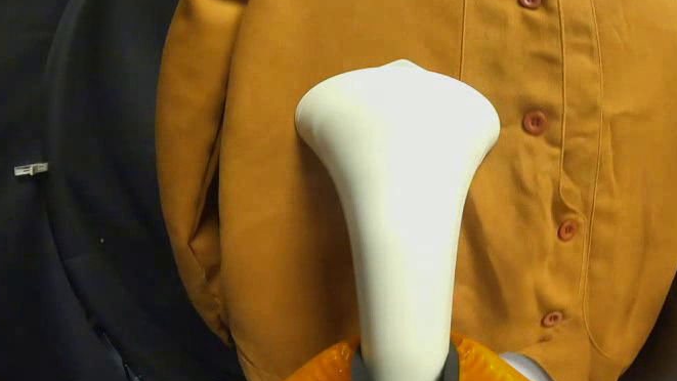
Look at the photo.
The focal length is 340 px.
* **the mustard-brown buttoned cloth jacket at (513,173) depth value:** 6.8 in
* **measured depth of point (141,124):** 22.2 in
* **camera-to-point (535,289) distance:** 7.1 in
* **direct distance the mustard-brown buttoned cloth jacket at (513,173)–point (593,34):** 4.9 in
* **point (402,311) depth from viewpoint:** 4.1 in
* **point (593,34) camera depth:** 5.8 in
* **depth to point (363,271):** 4.5 in
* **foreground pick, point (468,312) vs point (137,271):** point (468,312)
